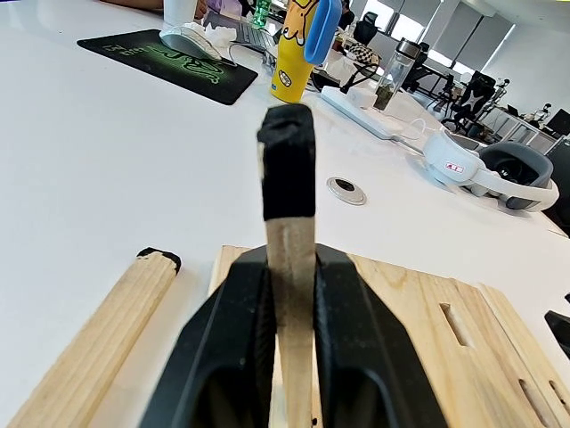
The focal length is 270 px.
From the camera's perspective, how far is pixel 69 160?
0.225m

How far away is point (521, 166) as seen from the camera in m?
0.607

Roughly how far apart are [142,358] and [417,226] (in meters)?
0.344

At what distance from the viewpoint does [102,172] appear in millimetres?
229

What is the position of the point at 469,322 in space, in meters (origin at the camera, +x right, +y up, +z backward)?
(0.144, -0.072, -0.219)

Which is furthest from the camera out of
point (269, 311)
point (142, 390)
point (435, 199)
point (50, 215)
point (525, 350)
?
point (435, 199)

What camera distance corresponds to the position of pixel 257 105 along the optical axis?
0.491 m

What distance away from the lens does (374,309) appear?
2.53 inches

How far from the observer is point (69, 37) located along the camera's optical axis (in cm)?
40.7

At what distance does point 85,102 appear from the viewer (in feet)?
0.967

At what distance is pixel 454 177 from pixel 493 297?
12.59 inches

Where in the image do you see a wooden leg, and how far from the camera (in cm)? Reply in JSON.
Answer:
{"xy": [287, 232], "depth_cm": 7.0}

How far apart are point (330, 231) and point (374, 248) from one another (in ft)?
0.168

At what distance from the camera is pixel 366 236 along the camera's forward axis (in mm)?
303

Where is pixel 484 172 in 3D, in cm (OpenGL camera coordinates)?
(35.5, 11.2, -49.5)

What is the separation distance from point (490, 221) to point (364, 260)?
0.390 meters

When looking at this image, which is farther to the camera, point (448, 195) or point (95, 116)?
point (448, 195)

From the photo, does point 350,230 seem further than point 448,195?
No
